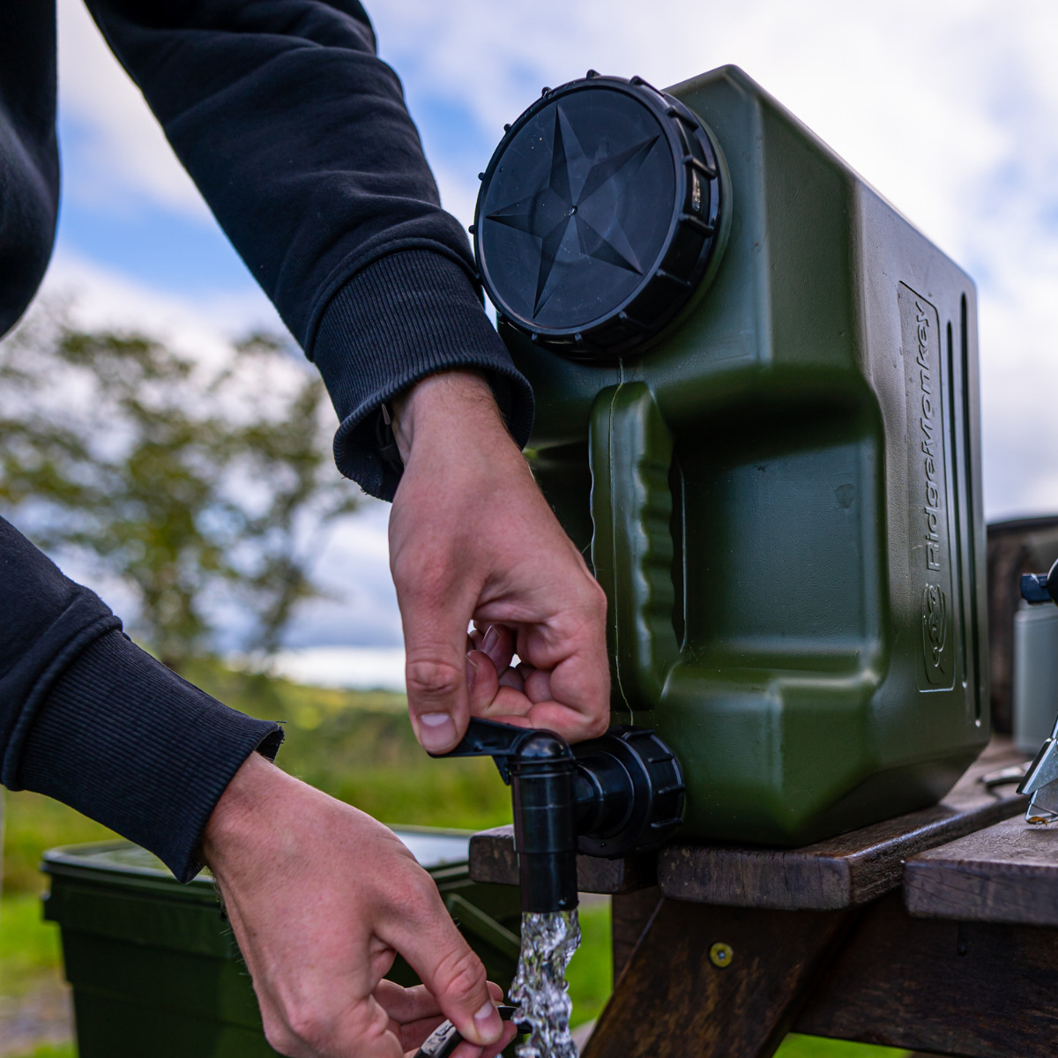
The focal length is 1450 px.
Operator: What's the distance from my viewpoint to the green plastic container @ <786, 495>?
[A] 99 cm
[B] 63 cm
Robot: [B]
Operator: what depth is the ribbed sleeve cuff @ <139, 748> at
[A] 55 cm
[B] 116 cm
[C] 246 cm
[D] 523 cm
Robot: [A]
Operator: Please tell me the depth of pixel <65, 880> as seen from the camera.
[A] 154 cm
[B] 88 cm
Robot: [B]
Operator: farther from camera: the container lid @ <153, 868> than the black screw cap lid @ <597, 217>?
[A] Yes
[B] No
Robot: [A]
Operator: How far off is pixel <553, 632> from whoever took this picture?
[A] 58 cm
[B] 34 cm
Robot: [A]
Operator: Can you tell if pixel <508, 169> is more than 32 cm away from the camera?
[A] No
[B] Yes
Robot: [B]
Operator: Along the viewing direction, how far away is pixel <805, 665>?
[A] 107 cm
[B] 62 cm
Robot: [B]
